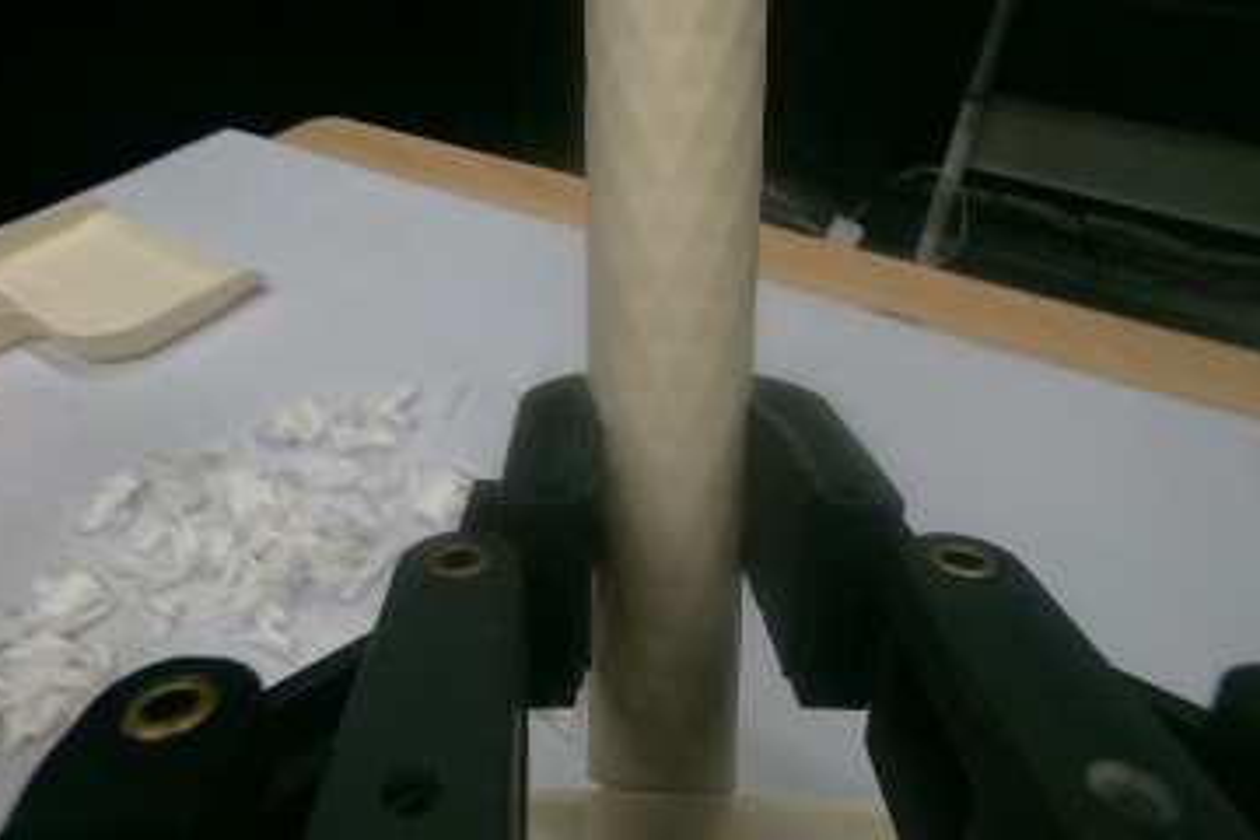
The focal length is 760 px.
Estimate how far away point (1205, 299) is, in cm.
149.1
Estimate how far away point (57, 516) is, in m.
0.32
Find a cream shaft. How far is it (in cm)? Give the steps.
Position in the image: (673, 351)
Edge pixels: (593, 397), (747, 397)
Span in pixels = 747 − 593 = 154 px
True span ≈ 1.9 cm
Distance from the camera = focal length × true span ÷ span in pixels = 760 × 1.9 ÷ 154 = 9.4 cm
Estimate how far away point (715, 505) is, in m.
0.09
